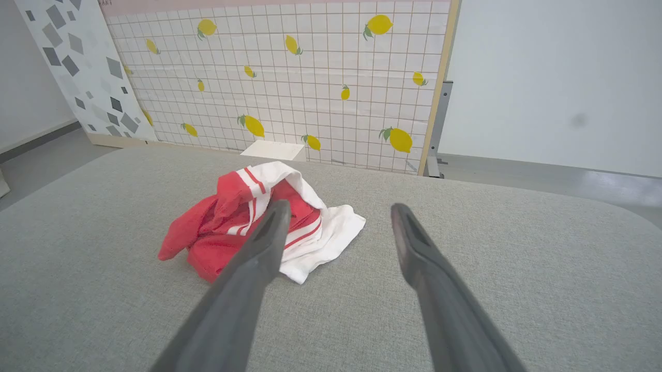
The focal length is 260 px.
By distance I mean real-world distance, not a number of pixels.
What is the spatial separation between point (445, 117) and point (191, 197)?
94.7 cm

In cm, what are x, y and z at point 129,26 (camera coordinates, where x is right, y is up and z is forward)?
(-77.5, 60.8, 94.6)

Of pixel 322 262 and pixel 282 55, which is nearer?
pixel 322 262

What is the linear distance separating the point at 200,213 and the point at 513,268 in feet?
1.133

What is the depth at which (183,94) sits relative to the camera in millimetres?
1062

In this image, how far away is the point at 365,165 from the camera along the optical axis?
101.0 cm

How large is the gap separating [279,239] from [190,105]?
1.211m

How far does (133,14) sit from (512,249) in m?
1.340

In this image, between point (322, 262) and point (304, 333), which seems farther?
point (322, 262)

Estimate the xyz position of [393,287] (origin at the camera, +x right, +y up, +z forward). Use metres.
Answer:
(0.064, -0.107, 0.265)

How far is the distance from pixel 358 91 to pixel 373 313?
75.8 centimetres

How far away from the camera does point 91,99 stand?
1.236m

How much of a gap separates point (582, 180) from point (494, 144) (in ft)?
1.265

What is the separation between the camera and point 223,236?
0.845ft

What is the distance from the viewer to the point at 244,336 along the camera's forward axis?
0.063m

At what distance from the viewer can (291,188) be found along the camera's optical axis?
277 mm

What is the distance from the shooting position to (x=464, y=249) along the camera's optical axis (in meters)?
0.303

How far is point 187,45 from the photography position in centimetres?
93.2

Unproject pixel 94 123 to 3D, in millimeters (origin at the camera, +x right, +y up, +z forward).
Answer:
(-1281, 327, 1337)

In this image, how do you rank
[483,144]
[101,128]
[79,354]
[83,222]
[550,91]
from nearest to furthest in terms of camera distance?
1. [79,354]
2. [83,222]
3. [550,91]
4. [483,144]
5. [101,128]

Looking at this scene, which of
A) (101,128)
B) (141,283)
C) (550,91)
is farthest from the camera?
(101,128)

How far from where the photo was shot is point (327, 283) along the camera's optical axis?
26.8 centimetres

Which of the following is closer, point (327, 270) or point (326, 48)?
point (327, 270)
